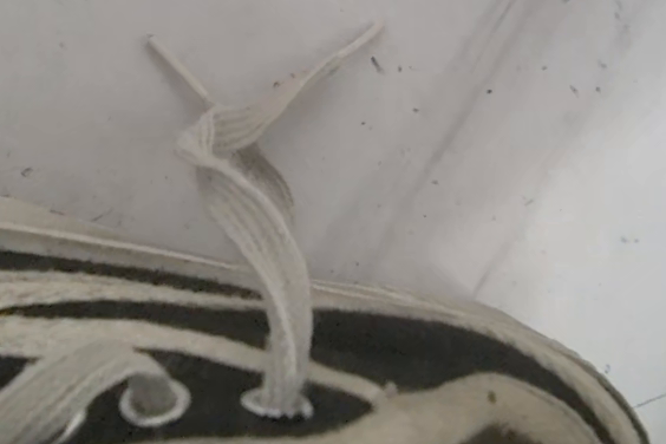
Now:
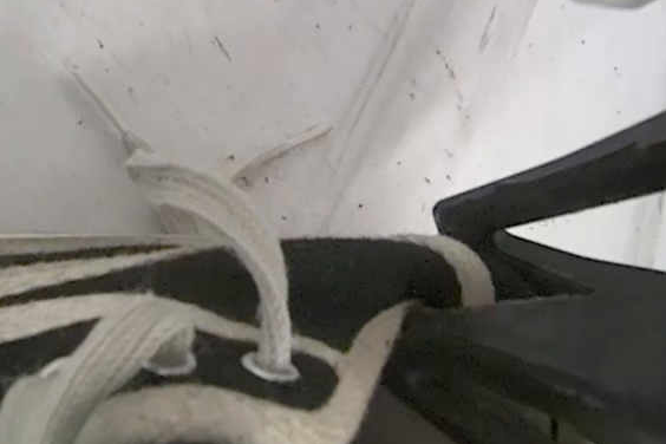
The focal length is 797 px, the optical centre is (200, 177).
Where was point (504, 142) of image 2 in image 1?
[665, 55]
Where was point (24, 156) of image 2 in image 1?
[161, 18]
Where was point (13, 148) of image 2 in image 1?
[152, 9]
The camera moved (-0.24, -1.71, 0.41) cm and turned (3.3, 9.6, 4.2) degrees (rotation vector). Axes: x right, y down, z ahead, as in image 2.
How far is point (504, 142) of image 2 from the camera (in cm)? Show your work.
Match in image 1: (665, 55)
Lens distortion: small, but non-square pixels can throw off triangulation
Depth by eye ≈ 25.6 cm
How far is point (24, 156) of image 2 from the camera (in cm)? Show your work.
Match in image 1: (161, 18)
Lens distortion: small, but non-square pixels can throw off triangulation
Depth by eye ≈ 17.1 cm
